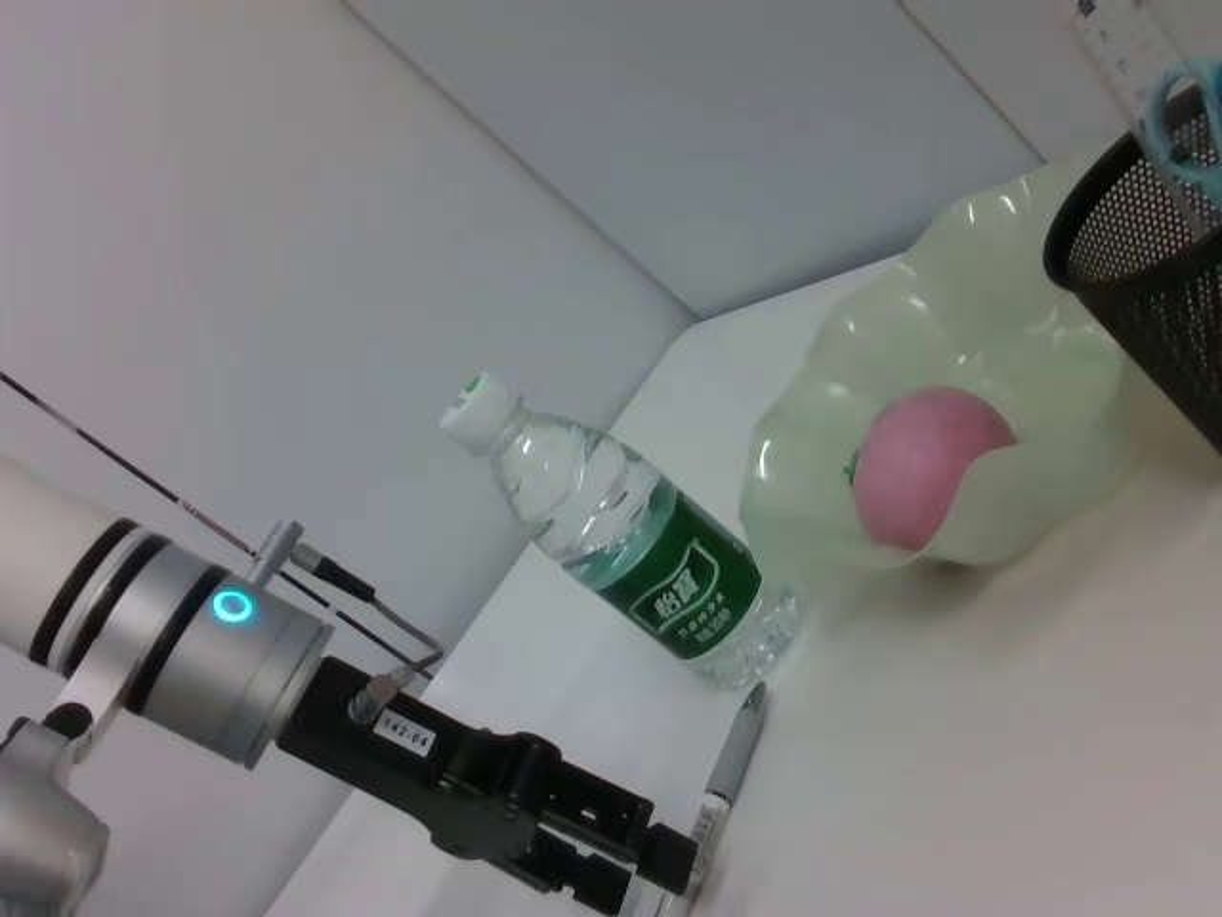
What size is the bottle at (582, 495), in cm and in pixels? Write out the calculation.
Physical size ≈ 17.9 cm
Opposite edges: (460, 394), (776, 657)
Size in pixels = sqrt((776 - 460)^2 + (657 - 394)^2) = 411 px
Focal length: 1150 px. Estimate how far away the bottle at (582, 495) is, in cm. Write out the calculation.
Distance from the camera = focal length * physical size / size in pixels = 1150 * 17.9 / 411 = 50.1 cm
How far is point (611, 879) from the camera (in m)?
0.446
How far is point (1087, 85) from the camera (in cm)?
54.9
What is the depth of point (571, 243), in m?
0.946
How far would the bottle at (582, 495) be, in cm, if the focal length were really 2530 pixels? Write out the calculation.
Distance from the camera = focal length * physical size / size in pixels = 2530 * 17.9 / 411 = 110.2 cm
